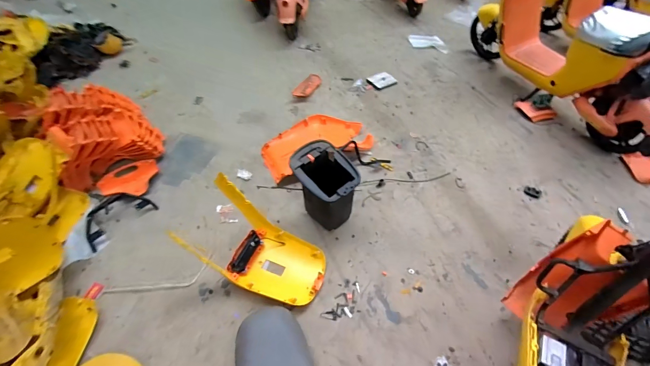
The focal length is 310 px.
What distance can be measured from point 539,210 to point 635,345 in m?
0.651

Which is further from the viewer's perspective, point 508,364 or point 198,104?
point 198,104

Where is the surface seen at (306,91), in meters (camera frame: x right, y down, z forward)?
(-0.131, -0.635, 2.178)

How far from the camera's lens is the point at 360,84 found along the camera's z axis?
2283 millimetres

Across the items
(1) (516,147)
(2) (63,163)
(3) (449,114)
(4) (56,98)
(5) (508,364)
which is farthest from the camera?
(3) (449,114)

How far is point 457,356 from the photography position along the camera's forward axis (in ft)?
3.934

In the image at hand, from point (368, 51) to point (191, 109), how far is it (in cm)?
143.0

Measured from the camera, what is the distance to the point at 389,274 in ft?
4.597

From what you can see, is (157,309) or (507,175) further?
(507,175)

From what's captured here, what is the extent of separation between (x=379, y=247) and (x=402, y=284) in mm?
196

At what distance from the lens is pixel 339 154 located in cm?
143.1

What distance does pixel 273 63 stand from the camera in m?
2.353

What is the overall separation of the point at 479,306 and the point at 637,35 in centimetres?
144.9

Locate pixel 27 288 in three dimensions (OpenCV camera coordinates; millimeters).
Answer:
(-1102, 389, 1165)

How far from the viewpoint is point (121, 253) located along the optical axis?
4.459 feet

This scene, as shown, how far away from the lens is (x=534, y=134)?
200.2 centimetres

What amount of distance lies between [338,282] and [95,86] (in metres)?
1.611

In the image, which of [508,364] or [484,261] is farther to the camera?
[484,261]

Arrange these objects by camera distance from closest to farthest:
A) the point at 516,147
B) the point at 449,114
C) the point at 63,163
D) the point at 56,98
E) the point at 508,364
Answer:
the point at 508,364, the point at 63,163, the point at 56,98, the point at 516,147, the point at 449,114

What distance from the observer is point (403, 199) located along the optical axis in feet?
5.429

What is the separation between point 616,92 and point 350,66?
62.52 inches

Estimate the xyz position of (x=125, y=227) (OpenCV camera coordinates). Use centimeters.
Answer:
(-92.9, 20.5, 146.3)

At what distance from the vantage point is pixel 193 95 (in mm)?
2023
